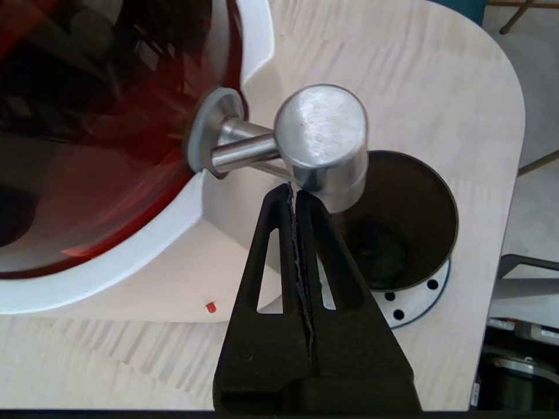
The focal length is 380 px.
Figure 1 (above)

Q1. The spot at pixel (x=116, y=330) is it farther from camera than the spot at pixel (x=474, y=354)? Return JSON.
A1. {"result": true}

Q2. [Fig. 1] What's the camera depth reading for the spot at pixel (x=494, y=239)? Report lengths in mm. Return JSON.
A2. {"result_mm": 342}

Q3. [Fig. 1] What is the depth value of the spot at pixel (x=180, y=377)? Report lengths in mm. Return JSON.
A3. {"result_mm": 355}

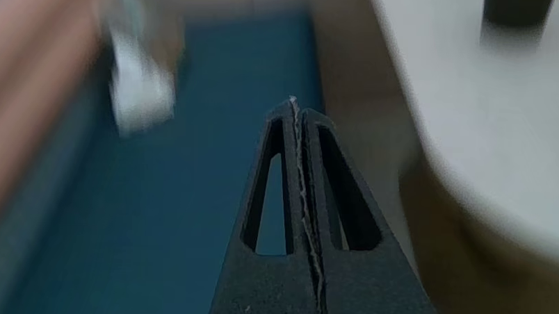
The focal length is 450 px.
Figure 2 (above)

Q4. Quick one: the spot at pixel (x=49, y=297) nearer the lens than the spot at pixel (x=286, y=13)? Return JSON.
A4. {"result": true}

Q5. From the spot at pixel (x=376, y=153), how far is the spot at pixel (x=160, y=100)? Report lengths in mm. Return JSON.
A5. {"result_mm": 803}

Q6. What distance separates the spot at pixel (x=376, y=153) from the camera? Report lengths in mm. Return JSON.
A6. {"result_mm": 1513}

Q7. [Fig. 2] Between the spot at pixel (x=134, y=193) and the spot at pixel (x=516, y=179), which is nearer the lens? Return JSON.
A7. {"result": "spot at pixel (x=516, y=179)"}

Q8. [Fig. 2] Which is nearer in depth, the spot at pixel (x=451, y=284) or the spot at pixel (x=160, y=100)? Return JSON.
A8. {"result": "spot at pixel (x=160, y=100)"}

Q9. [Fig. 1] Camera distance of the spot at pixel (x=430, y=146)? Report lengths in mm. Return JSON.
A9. {"result_mm": 379}

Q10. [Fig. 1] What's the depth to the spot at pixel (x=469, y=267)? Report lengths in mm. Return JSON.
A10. {"result_mm": 339}

